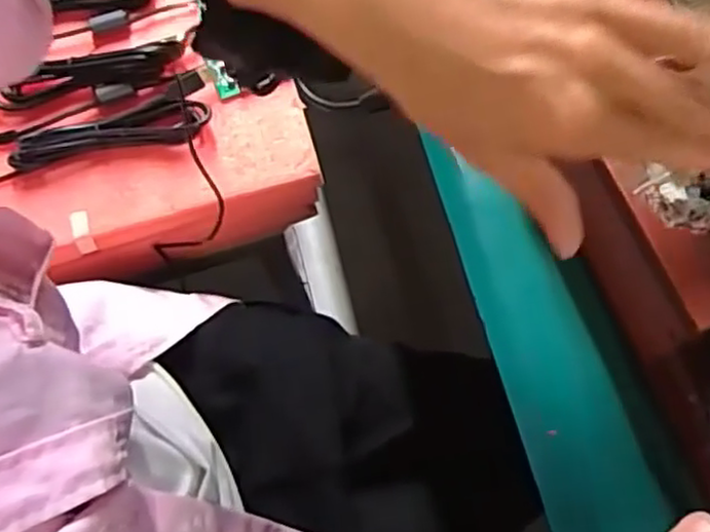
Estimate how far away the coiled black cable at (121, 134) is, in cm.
54.7
